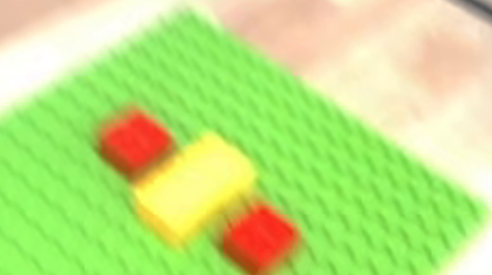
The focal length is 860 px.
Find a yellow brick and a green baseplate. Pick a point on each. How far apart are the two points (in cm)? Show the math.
Yellow brick: at (211, 174), depth ≈ 47.3 cm
Green baseplate: at (18, 206), depth ≈ 46.8 cm
Offset in the image plane ≈ 10.7 cm
Depth offset = 47.3 - 46.8 = 0.5 cm
Distance = √(offset in the image plane² + depth offset²) = √(10.7² + 0.5²) = 10.7 cm
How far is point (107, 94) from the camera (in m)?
0.54
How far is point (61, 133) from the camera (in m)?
0.51
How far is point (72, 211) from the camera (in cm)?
46.8
